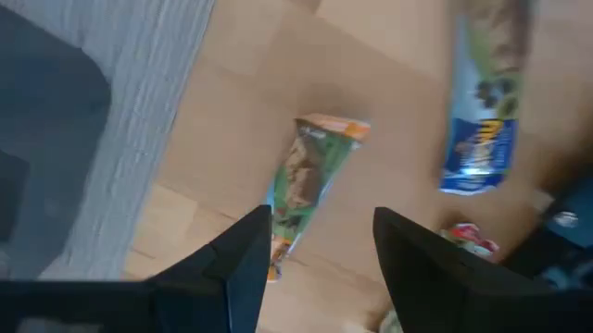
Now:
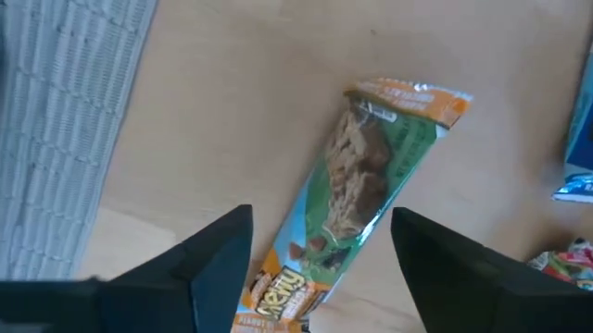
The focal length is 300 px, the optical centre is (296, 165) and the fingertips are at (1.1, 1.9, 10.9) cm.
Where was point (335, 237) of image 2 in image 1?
[291, 207]
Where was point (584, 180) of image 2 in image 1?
[457, 180]
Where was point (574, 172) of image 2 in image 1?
[448, 174]
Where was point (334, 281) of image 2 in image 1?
[294, 238]
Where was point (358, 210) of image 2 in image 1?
[303, 191]
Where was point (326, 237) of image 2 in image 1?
[286, 207]
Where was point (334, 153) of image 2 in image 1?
[288, 155]
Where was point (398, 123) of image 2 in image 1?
[326, 139]
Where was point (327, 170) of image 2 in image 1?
[285, 166]
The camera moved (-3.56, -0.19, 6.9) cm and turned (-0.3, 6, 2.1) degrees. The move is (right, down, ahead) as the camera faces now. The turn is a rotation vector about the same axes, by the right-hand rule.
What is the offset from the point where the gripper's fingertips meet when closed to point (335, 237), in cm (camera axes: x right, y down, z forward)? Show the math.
Match in image 1: (291, 207)
Lens distortion: small
With the camera's turn undone = (291, 207) rotated by (0.3, -6, -2.1) degrees = (261, 206)
Disparity in x = 261 - 335 = -74 px
Pixels from centre = 261 - 296 = -35 px
Depth = (focal length * move right - pixels from centre * move ahead) / disparity = (300 * (-3.56) - (-35) * 6.9) / (-74) = (-1068 - (-241.5)) / (-74) = -826.5 / (-74) = 11.2 cm
Right of the camera = (x - centre x) * depth / focal length = (335 - 296) * 11.2 / 300 = 1.5 cm
Down from the camera = (y - centre y) * depth / focal length = (237 - 165) * 11.2 / 300 = 2.7 cm
From the fingertips = (right, down, depth) - fingertips = (1.5, 2.7, 11.2) - (1.1, 1.9, 10.9) = (0.4, 0.8, 0.3) cm
Between the fingers? yes
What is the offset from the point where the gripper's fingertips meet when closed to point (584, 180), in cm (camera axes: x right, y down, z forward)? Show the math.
Match in image 1: (457, 180)
Lens distortion: small
With the camera's turn undone = (457, 180) rotated by (0.3, -6, -2.1) degrees = (419, 173)
Disparity in x = 419 - 584 = -165 px
Pixels from centre = 419 - 296 = 123 px
Depth = (focal length * move right - pixels from centre * move ahead) / disparity = (300 * (-3.56) - 123 * 6.9) / (-165) = (-1068 - 848.7) / (-165) = -1916.7 / (-165) = 11.6 cm
Right of the camera ≈ 11.3 cm
Down from the camera ≈ 0.6 cm
From the fingertips = (right, down, depth) - fingertips = (11.3, 0.6, 11.6) - (1.1, 1.9, 10.9) = (10.2, -1.3, 0.7) cm
Between the fingers? no
